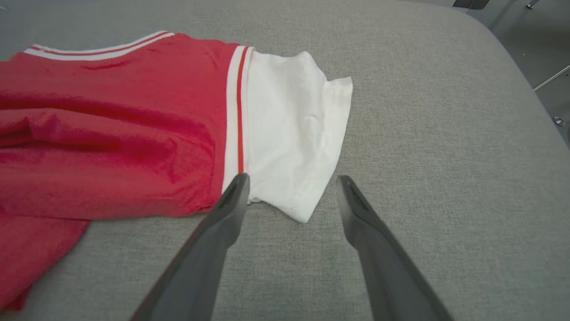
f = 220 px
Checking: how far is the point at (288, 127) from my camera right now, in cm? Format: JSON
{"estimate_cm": 18.0}
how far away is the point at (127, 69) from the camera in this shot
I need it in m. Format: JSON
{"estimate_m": 0.197}
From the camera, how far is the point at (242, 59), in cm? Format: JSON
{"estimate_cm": 20.1}
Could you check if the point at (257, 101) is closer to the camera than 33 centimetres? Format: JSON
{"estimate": true}
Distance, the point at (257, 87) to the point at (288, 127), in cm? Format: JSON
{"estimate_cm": 4.7}
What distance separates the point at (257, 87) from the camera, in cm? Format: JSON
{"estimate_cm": 19.0}
